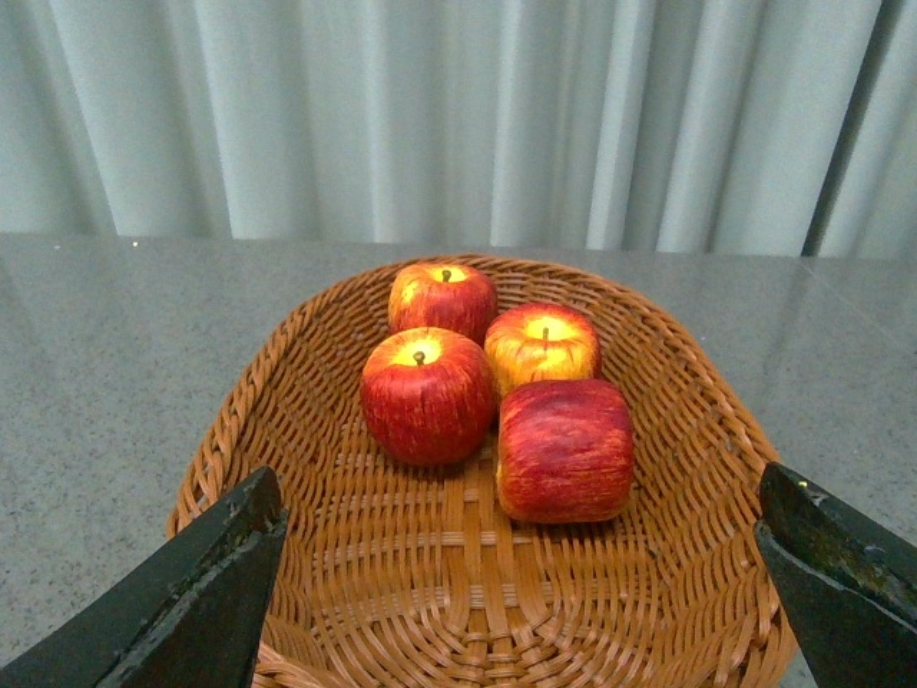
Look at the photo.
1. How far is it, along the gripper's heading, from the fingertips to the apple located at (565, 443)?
11.5 centimeters
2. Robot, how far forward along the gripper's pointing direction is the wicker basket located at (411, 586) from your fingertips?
8.6 centimeters
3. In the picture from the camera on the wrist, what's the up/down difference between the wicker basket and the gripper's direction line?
14.2 centimeters down
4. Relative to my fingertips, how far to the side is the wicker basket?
2.9 centimeters to the left
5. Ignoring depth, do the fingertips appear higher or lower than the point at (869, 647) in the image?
higher
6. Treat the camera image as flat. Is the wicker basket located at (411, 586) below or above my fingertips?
below
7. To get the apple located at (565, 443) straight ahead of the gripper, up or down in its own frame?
down
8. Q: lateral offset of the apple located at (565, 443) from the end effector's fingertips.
3.7 centimeters to the right
